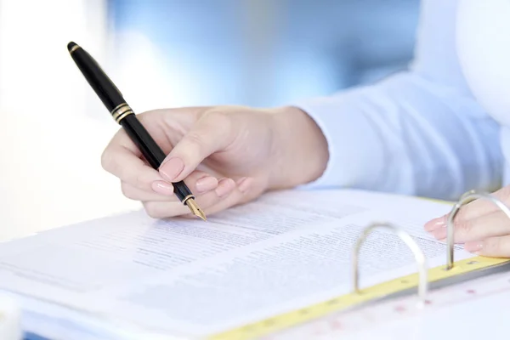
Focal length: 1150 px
What's the real length of the fountain pen at pixel 127,120, longest dimension?
A. 0.216m
B. 0.141m

B

How wide is the black pen barrel where the fingers would close on it? In m, please.

0.011m

How wide is the fountain pen at pixel 127,120, so I know how far to open the claw? In m, please.

0.012m

Ignore everything else; how wide is the pen cap? In m, please.

0.012m

